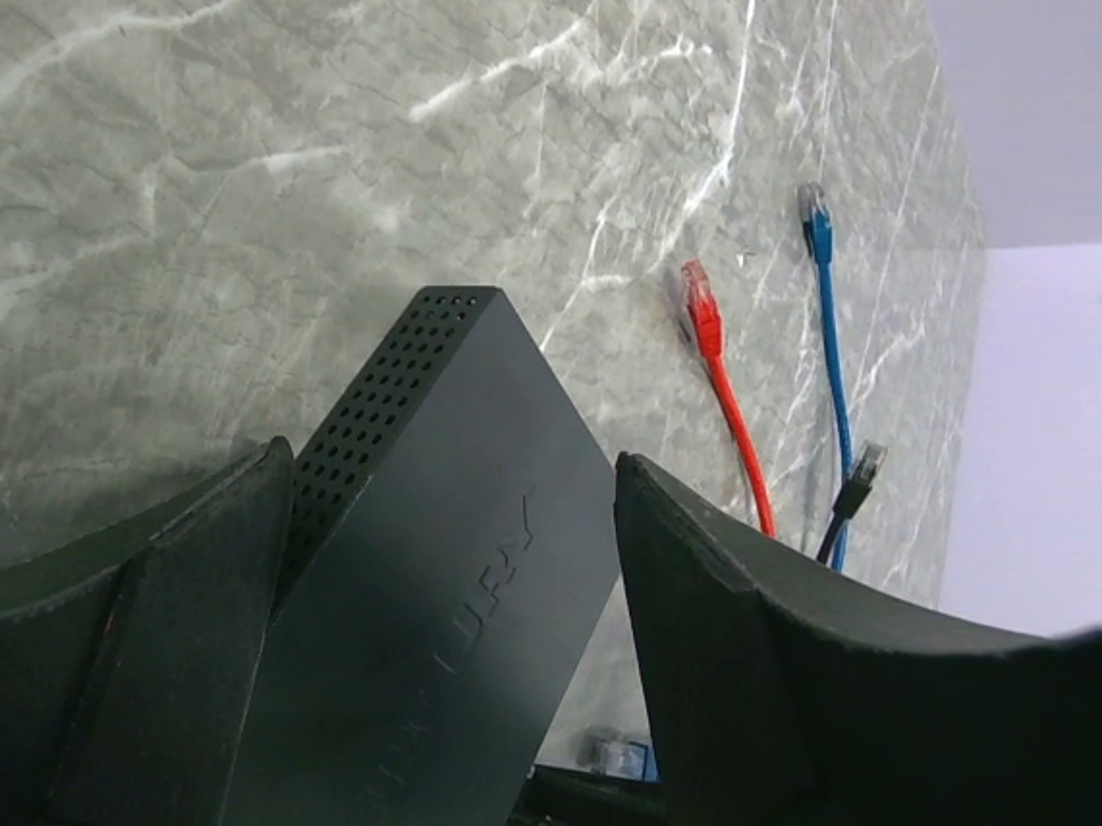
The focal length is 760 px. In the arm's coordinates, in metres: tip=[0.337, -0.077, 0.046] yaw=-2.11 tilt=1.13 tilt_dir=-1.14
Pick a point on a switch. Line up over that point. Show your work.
Switch: at (446, 564)
Where the gripper would land: (416, 459)
Error right in the picture ≈ 0.007 m
Error up in the picture ≈ -0.023 m
Picture right, in the arm's axes = (cos(yaw), sin(yaw)) = (cos(-2.11), sin(-2.11)) = (-0.513, -0.858)
Picture up, in the arm's axes = (-sin(yaw), cos(yaw)) = (0.858, -0.513)
Move = error right × picture right + error up × picture up = 0.007 × (-0.513, -0.858) + (-0.023) × (0.858, -0.513) = (-0.023, 0.006) m
Target = tip + move = (0.337, -0.077) + (-0.023, 0.006) = (0.314, -0.071) m
Distance to move = √((-0.023)² + 0.006²) = 0.024 m
Lined up to begin with (within 0.02 m)? 0.024 ≥ 0.02, so no
